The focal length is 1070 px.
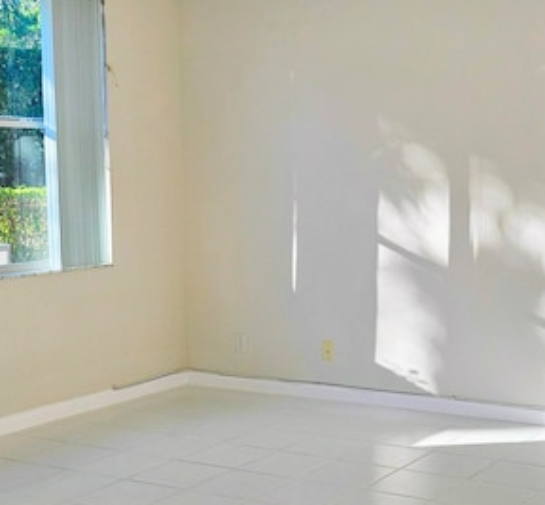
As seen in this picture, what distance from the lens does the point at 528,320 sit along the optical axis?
553cm

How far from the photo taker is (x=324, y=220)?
20.1ft

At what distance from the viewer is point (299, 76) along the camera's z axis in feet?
20.1

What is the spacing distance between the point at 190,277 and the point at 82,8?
69.8 inches

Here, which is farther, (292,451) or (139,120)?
(139,120)

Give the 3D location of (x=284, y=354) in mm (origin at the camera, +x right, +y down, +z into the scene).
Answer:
(74, 606, 6347)

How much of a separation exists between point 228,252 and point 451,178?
1524mm

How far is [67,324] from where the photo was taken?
5833 mm

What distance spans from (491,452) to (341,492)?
96 centimetres

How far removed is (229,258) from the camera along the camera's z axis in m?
6.50

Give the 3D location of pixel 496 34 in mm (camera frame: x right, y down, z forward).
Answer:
(1157, -1123, 5492)

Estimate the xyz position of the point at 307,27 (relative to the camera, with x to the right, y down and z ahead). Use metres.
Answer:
(0.20, -1.28, 6.08)

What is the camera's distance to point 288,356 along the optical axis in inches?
249

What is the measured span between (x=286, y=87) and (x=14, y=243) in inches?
70.6

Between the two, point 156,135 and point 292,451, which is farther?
point 156,135

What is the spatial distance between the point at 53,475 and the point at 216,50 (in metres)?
2.86

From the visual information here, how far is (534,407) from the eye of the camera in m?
5.54

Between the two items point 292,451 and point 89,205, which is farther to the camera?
point 89,205

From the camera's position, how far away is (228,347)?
6.57m

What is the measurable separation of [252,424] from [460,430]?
1079 millimetres

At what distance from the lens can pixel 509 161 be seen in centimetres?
551
